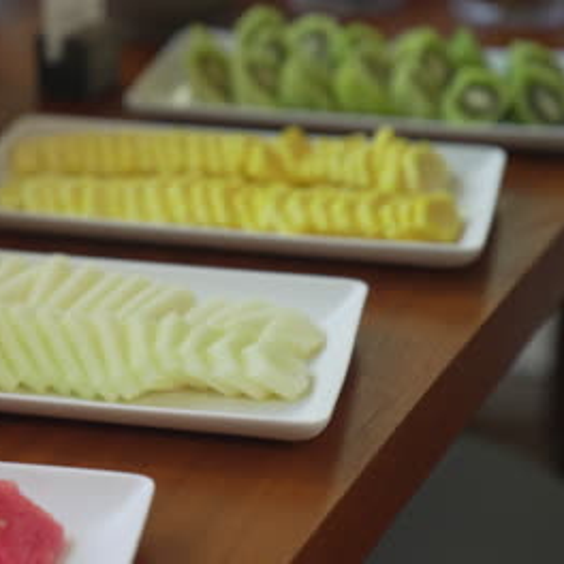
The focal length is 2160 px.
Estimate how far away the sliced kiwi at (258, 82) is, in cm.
167.2
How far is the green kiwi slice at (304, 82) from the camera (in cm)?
164.6
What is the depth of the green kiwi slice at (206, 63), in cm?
169.8
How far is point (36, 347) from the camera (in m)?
1.225
